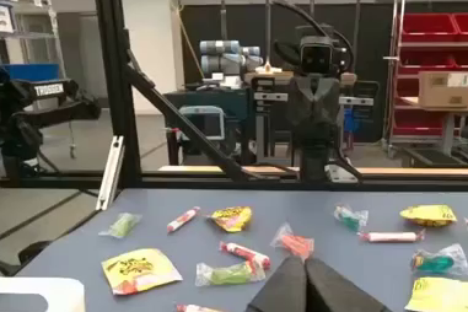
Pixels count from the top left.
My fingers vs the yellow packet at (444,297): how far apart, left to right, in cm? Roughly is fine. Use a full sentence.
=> The left-right offset of the yellow packet at (444,297) with respect to the end effector is 17cm to the right.
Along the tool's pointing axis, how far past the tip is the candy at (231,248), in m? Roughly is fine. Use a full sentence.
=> Measured along the approach axis, the fingertips are short of the candy at (231,248) by 0.37m.
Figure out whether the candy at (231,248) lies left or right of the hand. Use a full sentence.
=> Compared with the jaws, the candy at (231,248) is off to the left.
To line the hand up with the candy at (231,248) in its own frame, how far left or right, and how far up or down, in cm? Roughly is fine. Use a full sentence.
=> To line the gripper up with the candy at (231,248) in its own frame, it should move 6cm to the left and 18cm down.
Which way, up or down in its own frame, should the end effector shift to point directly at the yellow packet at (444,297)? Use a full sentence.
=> In the gripper frame, the vertical direction toward the yellow packet at (444,297) is down.
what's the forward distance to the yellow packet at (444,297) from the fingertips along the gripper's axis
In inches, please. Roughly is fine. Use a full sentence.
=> Along the gripper's pointing direction, the yellow packet at (444,297) lies ahead of the fingertips by 10in.
